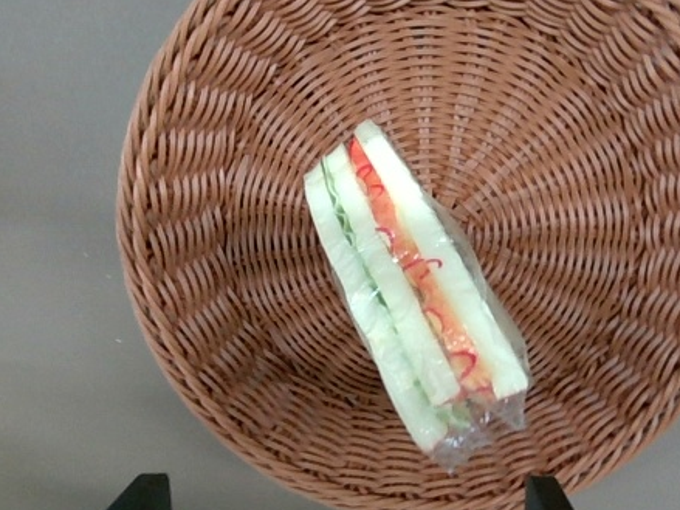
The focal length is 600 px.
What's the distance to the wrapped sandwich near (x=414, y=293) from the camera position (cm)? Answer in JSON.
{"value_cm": 23.4}

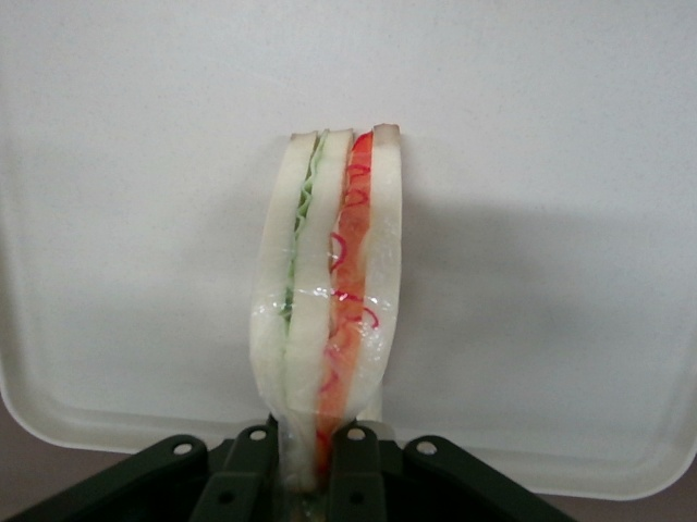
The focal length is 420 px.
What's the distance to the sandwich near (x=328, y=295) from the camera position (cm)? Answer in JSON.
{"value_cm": 14.2}

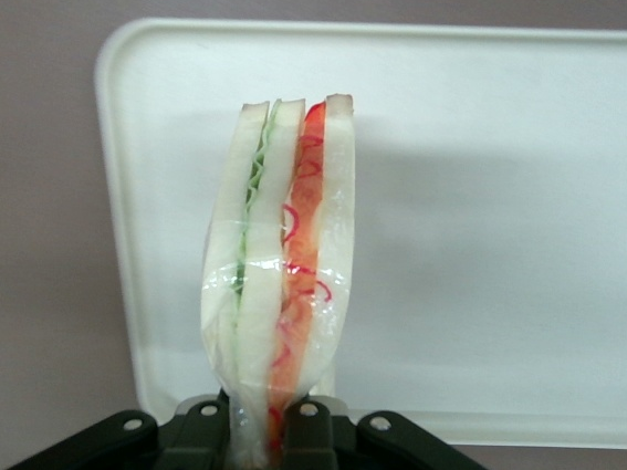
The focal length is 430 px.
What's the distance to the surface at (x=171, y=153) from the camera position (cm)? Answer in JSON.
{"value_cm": 24.5}

